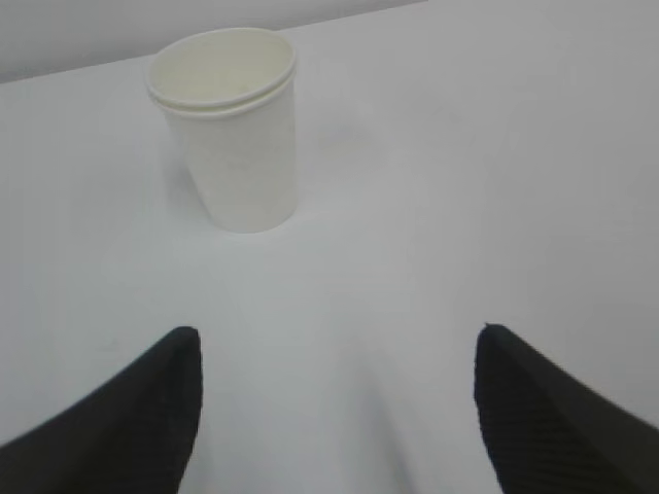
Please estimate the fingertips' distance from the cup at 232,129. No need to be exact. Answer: 14 centimetres
